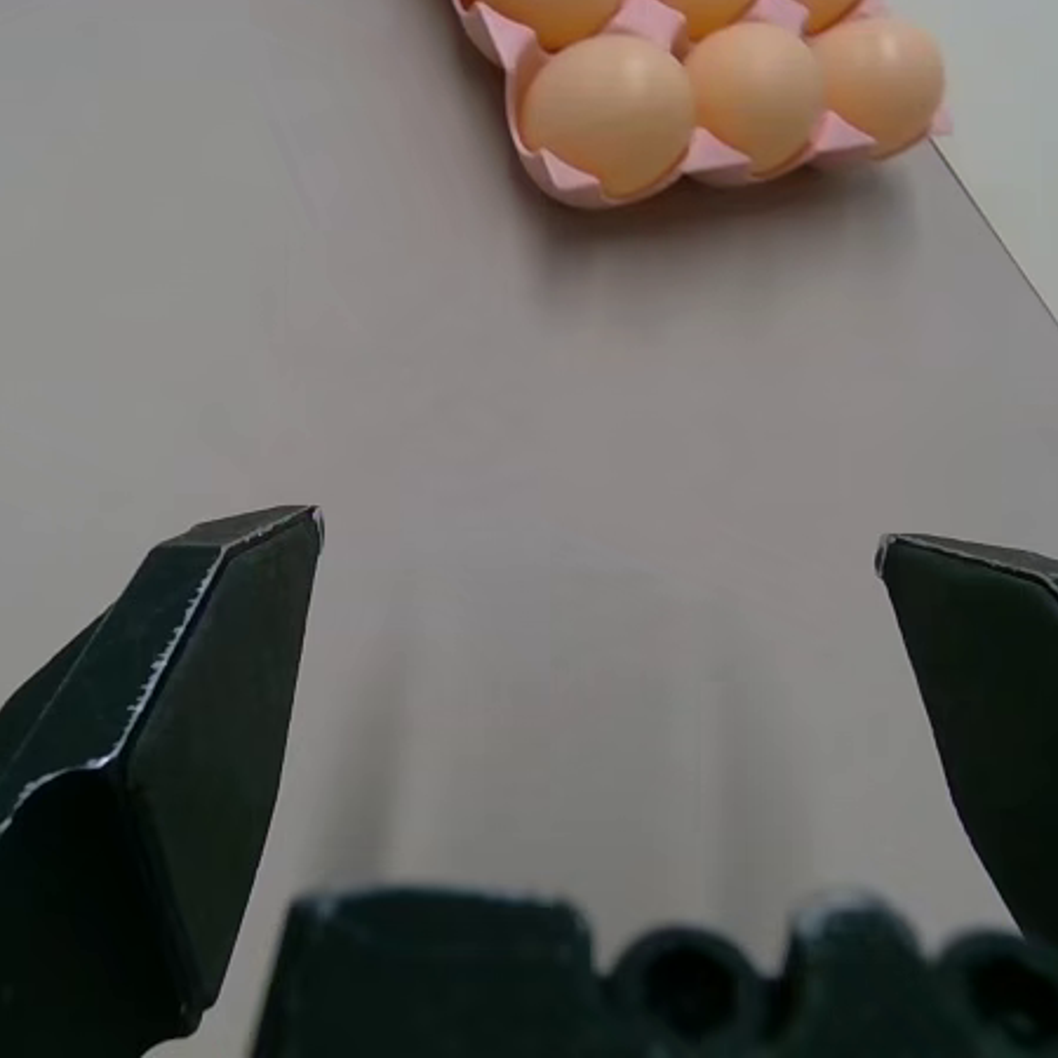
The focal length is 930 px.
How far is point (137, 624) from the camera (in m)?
0.07
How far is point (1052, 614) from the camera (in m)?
0.07
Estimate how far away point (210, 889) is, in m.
0.07
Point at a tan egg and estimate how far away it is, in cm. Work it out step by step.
Location: (755, 81)
Endpoints: (703, 41), (810, 133)
Size in pixels = √((810 - 703)² + (133 - 41)²) = 141 px
True size ≈ 3.9 cm
Depth = focal length × true size / size in pixels = 930 × 3.9 / 141 = 25.7 cm
